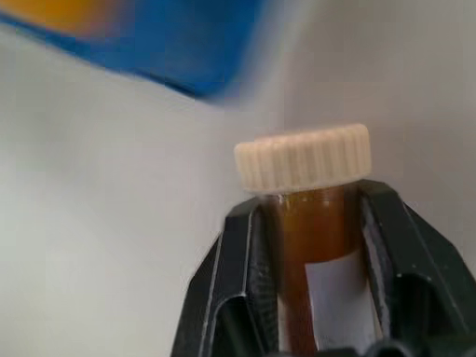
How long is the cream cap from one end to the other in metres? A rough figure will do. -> 0.03 meters
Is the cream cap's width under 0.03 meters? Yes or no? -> Yes
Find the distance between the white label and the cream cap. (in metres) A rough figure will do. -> 0.03 meters
